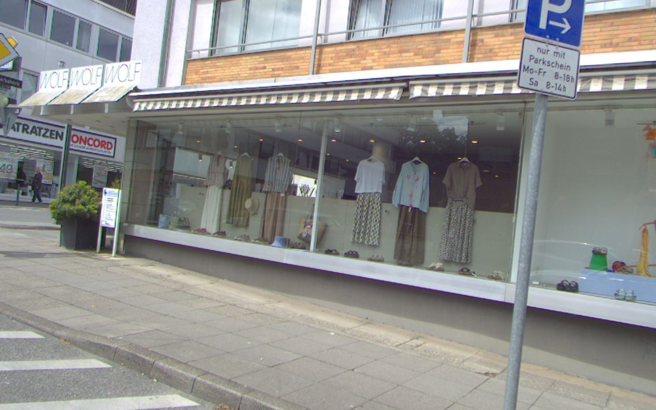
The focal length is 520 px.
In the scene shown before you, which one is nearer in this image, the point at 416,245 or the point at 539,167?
the point at 539,167

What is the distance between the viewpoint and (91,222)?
1037 centimetres

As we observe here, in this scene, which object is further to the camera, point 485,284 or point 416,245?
point 416,245

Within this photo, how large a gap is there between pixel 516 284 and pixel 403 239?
188 centimetres

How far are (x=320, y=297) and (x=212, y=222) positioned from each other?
3205mm

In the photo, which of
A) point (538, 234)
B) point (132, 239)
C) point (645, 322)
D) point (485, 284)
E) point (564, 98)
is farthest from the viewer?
point (132, 239)

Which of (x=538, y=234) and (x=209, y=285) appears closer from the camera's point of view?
(x=538, y=234)

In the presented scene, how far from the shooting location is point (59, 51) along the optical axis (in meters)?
27.7

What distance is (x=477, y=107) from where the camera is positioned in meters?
6.19

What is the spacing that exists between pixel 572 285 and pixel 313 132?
16.7 feet

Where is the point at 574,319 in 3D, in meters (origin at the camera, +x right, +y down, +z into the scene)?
(2.65, 1.18, 5.40)

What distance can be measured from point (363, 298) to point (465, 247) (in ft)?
4.98

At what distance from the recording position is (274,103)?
293 inches

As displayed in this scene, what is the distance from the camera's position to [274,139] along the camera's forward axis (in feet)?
35.2

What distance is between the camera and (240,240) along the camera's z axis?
8.89 m

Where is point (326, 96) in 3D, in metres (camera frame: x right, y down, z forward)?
(-0.01, -1.37, 6.90)

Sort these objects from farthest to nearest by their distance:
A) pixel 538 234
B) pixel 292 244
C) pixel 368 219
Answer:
pixel 292 244, pixel 368 219, pixel 538 234

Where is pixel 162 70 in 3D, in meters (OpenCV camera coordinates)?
(-4.09, -3.19, 13.37)

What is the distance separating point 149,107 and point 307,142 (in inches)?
119

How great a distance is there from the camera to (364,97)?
21.4 feet

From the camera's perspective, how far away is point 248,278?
8390 mm

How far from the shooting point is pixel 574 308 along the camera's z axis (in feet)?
17.1

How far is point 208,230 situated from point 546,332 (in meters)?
6.33
